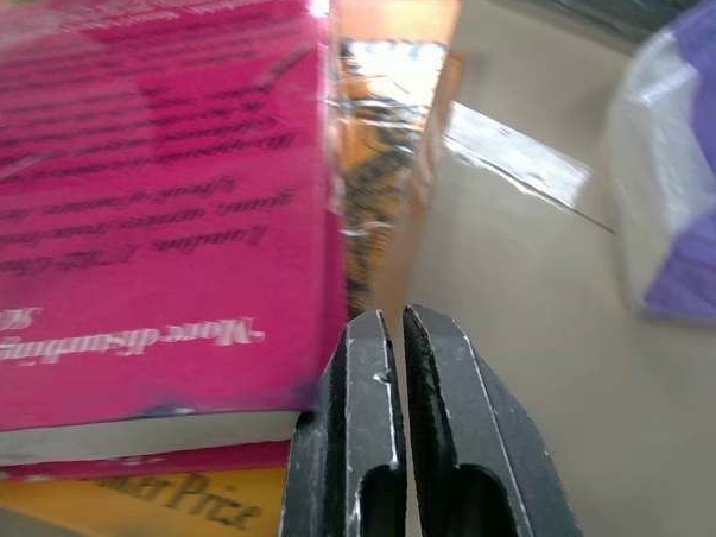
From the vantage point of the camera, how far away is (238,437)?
0.08 metres

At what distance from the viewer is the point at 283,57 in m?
0.12

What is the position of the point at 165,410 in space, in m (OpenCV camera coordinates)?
(-0.031, 0.023, 0.075)

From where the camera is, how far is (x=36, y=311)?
0.296 ft

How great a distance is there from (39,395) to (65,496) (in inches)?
1.12

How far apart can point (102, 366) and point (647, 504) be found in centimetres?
11.3

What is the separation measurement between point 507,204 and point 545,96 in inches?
2.22

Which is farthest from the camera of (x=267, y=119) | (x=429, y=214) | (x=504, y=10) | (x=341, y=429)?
(x=504, y=10)

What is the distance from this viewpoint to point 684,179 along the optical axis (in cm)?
11.1

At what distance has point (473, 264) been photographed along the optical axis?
138 mm

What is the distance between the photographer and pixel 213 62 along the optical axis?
12.4cm

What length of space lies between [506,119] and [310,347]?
0.426 ft

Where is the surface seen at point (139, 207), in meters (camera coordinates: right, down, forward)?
(-0.048, -0.013, 0.102)

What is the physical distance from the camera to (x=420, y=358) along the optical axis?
3.05 inches

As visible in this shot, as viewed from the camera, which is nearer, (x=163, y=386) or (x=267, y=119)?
(x=163, y=386)

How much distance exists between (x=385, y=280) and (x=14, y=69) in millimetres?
127

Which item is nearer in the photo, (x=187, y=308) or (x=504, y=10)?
(x=187, y=308)

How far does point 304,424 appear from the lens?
67mm

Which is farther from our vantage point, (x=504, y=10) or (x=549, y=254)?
(x=504, y=10)

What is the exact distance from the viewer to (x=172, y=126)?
11.4cm

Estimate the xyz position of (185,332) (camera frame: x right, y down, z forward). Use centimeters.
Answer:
(-3.1, 1.1, 8.3)

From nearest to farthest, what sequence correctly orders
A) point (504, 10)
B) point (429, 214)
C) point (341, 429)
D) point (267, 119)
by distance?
1. point (341, 429)
2. point (267, 119)
3. point (429, 214)
4. point (504, 10)

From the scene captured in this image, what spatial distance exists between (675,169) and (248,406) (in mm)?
112
